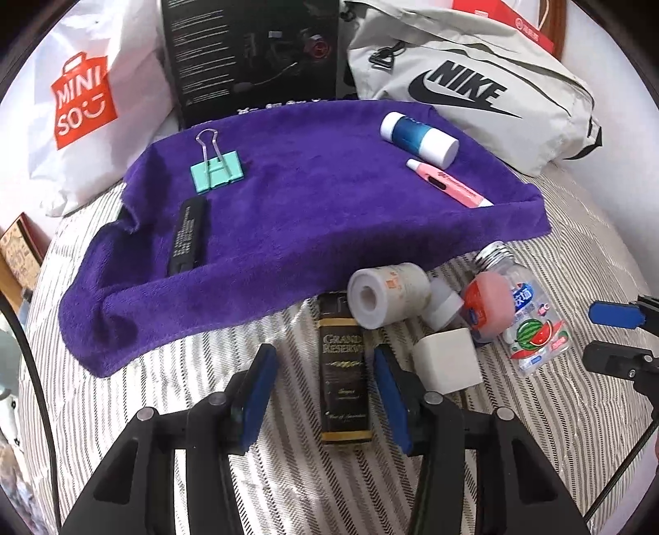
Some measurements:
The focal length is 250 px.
Operator: What's the distance from my viewpoint to point (229, 314)? Give it in meters. Reply in plain English.
Robot: Looks like 0.124 m.
Operator: How far does the camera sit from point (261, 350)? Give it in meters. Reply in plain English.
Robot: 0.113 m.
Operator: How much distance separates the camera from point (281, 200)? Give it in meters. Reply in plain English.
Robot: About 0.178 m from the camera.
Operator: Am I right that point (502, 114) is closer to the camera than point (347, 462), or not? (yes/no)
Robot: no
Operator: Relative to the camera, is point (185, 127) nearer than point (276, 485)? (yes/no)
Robot: no
